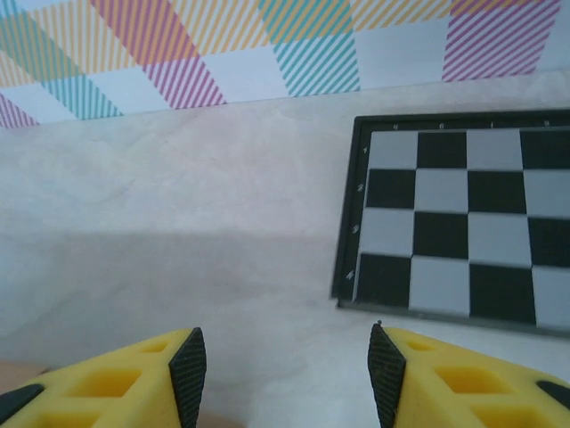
[request] How far forward, along the gripper's axis, is the checkerboard at (x=454, y=232) from the tips of the jaws? Give it in mm. Leave out the unit.
[reply] 167
